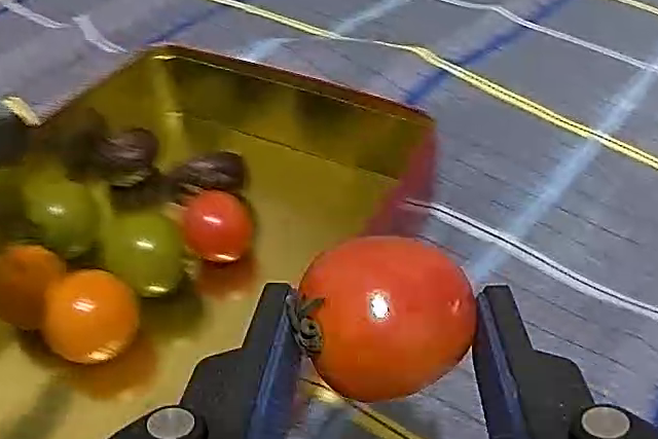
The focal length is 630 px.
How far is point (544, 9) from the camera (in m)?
0.499
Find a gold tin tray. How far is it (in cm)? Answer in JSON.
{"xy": [335, 160], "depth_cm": 33.2}
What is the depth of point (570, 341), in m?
0.242
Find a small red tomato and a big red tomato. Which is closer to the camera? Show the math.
Small red tomato: pixel (215, 221), depth ~ 26.4 cm
Big red tomato: pixel (392, 304), depth ~ 10.6 cm
Comparison: 10.6 < 26.4
Closer: big red tomato
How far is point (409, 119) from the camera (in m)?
0.293
